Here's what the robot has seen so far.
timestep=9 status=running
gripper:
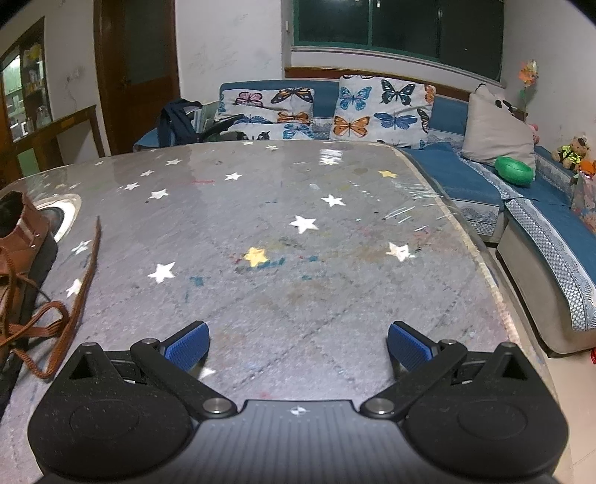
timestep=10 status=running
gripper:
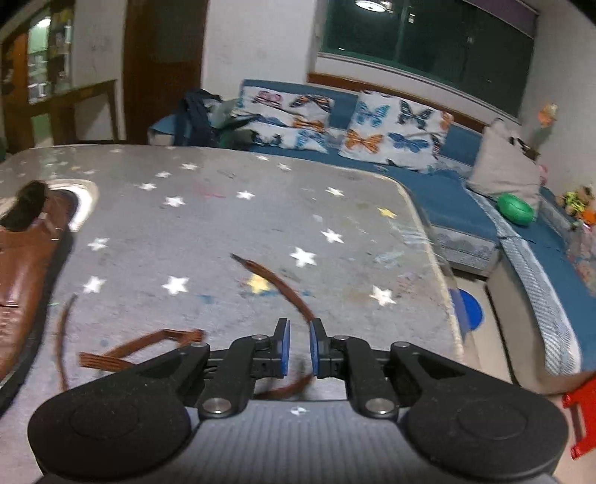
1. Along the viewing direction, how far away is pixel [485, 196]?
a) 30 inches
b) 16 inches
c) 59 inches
c) 59 inches
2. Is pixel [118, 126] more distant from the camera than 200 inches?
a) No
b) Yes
a) No
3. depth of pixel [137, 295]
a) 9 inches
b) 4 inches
a) 9 inches
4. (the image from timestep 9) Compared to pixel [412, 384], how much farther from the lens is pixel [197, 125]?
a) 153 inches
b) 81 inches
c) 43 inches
c) 43 inches
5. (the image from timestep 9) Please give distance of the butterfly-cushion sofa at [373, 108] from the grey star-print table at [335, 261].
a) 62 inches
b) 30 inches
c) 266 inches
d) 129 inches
a) 62 inches
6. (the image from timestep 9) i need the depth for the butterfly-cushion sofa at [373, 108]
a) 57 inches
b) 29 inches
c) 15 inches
a) 57 inches
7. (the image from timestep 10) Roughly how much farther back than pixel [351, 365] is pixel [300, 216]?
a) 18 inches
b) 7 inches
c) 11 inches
c) 11 inches
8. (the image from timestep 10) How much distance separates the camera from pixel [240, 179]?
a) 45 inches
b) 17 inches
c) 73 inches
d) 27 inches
b) 17 inches
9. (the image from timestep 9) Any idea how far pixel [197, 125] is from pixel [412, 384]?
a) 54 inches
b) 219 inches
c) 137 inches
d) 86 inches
a) 54 inches
